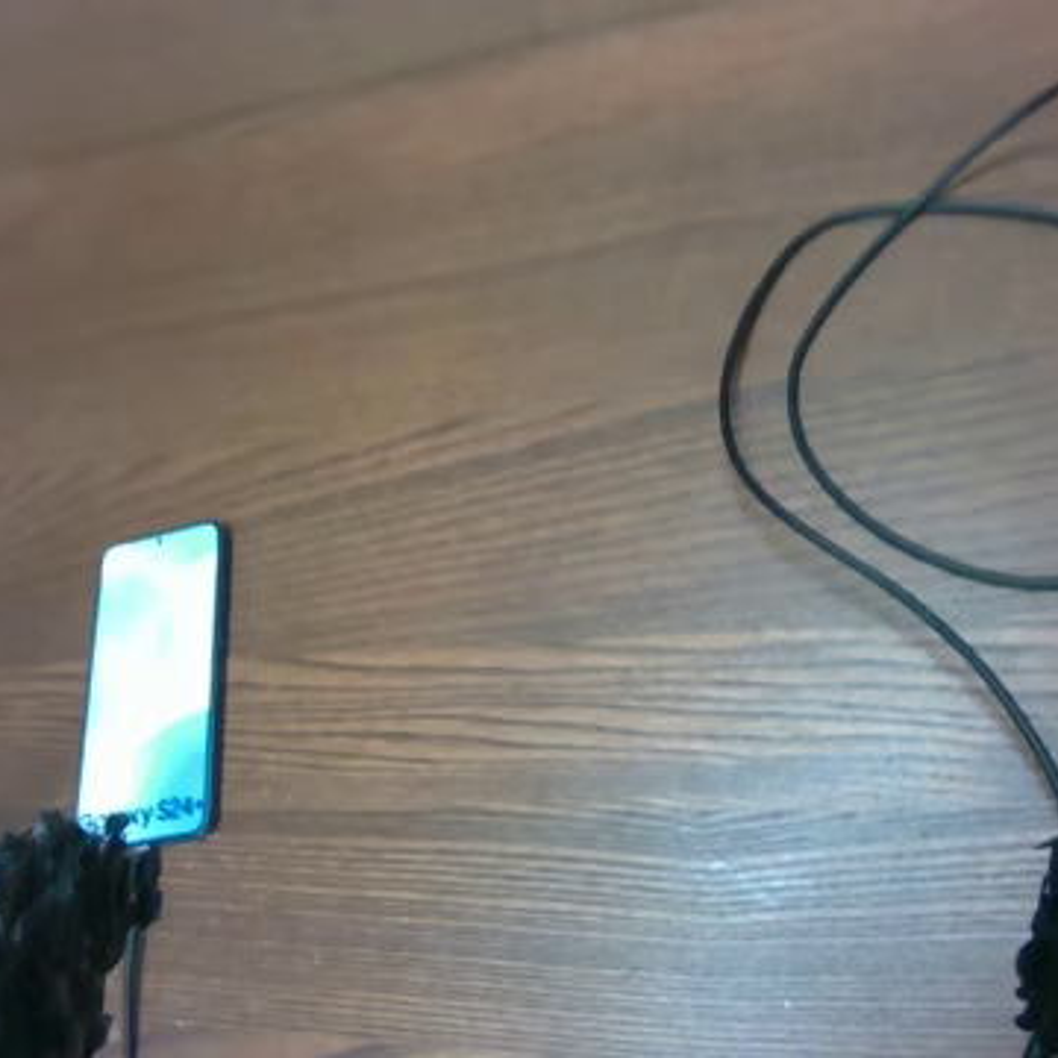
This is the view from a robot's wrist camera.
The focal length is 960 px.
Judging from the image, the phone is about 0.155 meters long.
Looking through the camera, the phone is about 0.468 meters away.
